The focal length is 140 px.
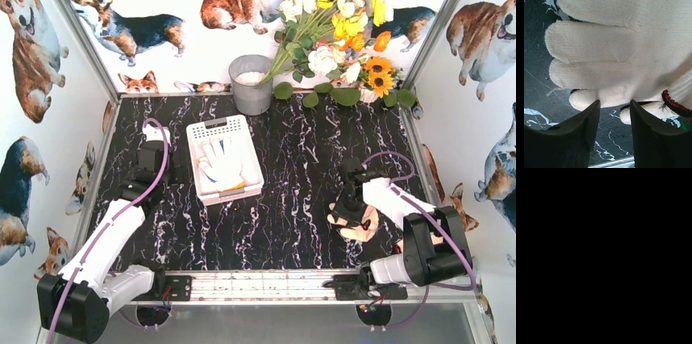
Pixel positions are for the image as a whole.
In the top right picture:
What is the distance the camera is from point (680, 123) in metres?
0.172

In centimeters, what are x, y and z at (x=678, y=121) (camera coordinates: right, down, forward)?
(9.0, 4.7, 16.8)

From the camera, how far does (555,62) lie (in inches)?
4.65

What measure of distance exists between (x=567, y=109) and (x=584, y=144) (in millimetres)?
94

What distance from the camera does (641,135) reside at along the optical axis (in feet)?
0.245

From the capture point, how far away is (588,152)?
8.2 centimetres

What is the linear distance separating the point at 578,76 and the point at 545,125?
108mm

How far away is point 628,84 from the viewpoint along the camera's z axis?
0.414 feet

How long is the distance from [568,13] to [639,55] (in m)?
0.057

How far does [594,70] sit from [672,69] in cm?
6.6

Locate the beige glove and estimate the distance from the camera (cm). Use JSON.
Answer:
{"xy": [620, 52], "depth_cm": 10.6}

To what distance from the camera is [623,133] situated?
193mm

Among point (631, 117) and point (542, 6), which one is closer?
point (542, 6)

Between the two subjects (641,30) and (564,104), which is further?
(564,104)

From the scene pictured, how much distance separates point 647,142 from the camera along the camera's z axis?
0.061m

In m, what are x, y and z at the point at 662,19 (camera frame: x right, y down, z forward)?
(0.036, -0.042, 0.088)

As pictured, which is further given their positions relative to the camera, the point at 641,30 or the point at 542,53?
the point at 542,53

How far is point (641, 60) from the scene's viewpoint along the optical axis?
109 millimetres
